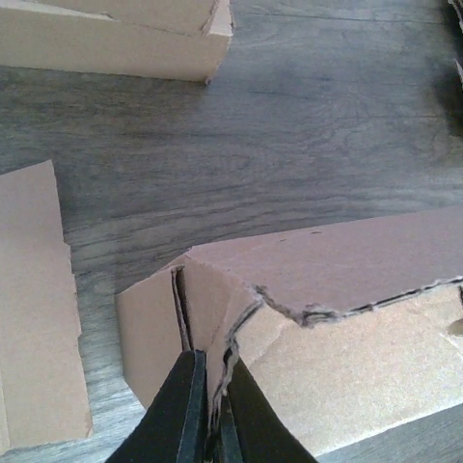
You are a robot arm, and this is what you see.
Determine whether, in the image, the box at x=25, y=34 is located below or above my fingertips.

Above

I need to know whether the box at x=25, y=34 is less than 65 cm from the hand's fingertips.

Yes

